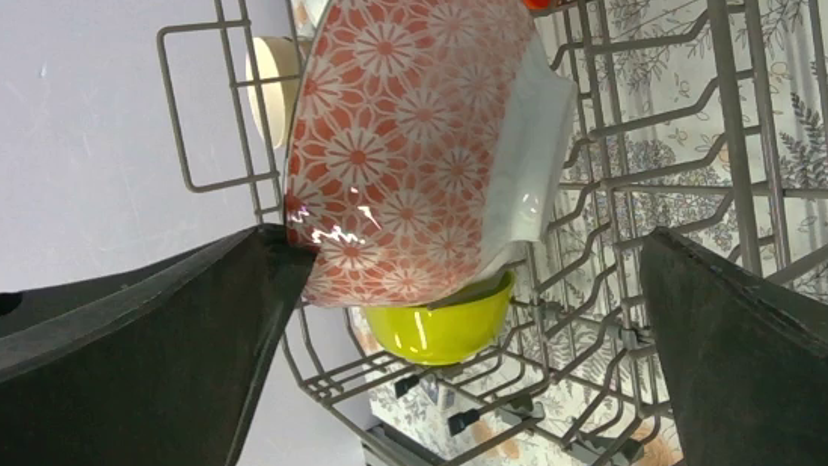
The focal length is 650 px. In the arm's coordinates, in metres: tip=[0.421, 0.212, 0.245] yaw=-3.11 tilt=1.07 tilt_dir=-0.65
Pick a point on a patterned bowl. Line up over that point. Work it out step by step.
Patterned bowl: at (430, 127)
Spot straight below the gripper: (529, 216)
Gap right in the image ≈ -0.009 m
Gap up in the image ≈ 0.023 m
Image right, in the arm's axes = (cos(yaw), sin(yaw)) = (cos(-3.11), sin(-3.11)) = (-1.000, -0.032)
Image up, in the arm's axes = (-sin(yaw), cos(yaw)) = (0.032, -1.000)
Move = gap right × image right + gap up × image up = -0.009 × (-1.000, -0.032) + 0.023 × (0.032, -1.000) = (0.010, -0.023) m
New position = tip + move = (0.421, 0.212) + (0.010, -0.023) = (0.431, 0.189) m
Length of the move = √(0.010² + (-0.023)²) = 0.025 m
Already lined up (within 0.02 m)? 0.025 ≥ 0.02, so no
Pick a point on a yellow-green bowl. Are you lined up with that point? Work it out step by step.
Yellow-green bowl: at (439, 335)
Spot straight below the gripper: (529, 216)
Gap right in the image ≈ -0.192 m
Gap up in the image ≈ -0.166 m
Image right, in the arm's axes = (cos(yaw), sin(yaw)) = (cos(-3.11), sin(-3.11)) = (-1.000, -0.032)
Image up, in the arm's axes = (-sin(yaw), cos(yaw)) = (0.032, -1.000)
Move = gap right × image right + gap up × image up = -0.192 × (-1.000, -0.032) + (-0.166) × (0.032, -1.000) = (0.187, 0.172) m
New position = tip + move = (0.421, 0.212) + (0.187, 0.172) = (0.608, 0.384) m
Length of the move = √(0.187² + 0.172²) = 0.254 m
Lined up (within 0.02 m)? 0.254 ≥ 0.02, so no
